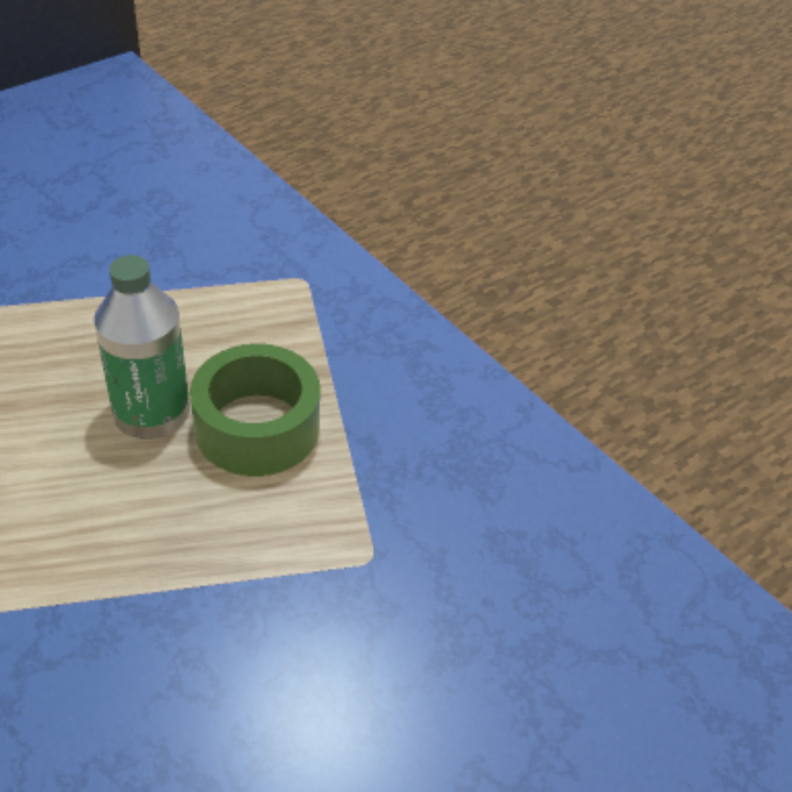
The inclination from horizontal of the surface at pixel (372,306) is 0°.
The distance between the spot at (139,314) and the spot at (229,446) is 5.0 inches.
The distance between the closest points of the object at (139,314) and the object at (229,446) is 0.3 inches.
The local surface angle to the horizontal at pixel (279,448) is 90°.
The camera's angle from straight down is 44°.
